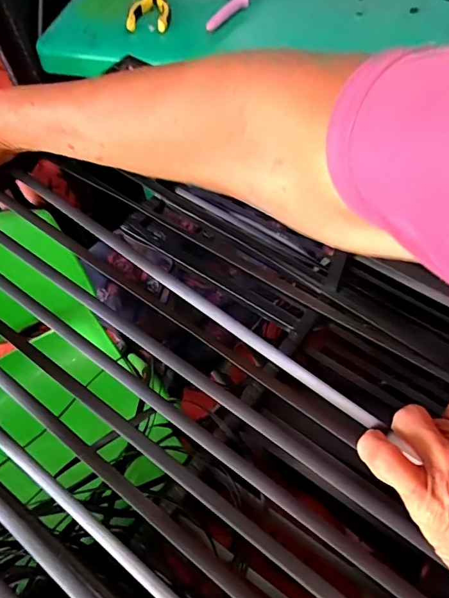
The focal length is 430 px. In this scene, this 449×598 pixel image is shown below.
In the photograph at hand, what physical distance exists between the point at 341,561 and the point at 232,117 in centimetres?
36.5

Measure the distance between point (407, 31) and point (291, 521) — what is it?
0.750 meters

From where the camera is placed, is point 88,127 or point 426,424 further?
point 88,127

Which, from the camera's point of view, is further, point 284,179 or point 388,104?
point 284,179

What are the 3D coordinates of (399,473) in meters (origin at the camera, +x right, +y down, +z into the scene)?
(0.084, 0.084, 0.196)

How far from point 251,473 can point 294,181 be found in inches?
6.32

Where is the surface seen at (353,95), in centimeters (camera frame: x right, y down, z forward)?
(5.4, -8.3, 18.9)

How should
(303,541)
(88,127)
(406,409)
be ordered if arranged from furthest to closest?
(303,541) → (88,127) → (406,409)

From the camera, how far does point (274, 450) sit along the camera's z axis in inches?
16.35

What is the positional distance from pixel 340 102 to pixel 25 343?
0.760ft

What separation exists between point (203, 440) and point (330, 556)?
0.719 ft

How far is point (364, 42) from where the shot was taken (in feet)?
2.427

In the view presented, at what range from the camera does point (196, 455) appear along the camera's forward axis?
397 mm

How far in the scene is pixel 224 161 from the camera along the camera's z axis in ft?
0.859

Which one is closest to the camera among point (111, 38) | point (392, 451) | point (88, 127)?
point (392, 451)

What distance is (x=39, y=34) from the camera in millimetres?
755

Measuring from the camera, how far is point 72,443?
0.248 m

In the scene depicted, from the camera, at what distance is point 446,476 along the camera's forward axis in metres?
0.193

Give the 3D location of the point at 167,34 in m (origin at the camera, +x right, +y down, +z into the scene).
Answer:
(-0.087, -0.404, 0.718)

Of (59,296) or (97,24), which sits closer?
(59,296)

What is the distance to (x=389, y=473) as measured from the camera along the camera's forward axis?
0.197 meters

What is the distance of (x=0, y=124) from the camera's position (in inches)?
12.76

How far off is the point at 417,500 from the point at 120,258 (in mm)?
619
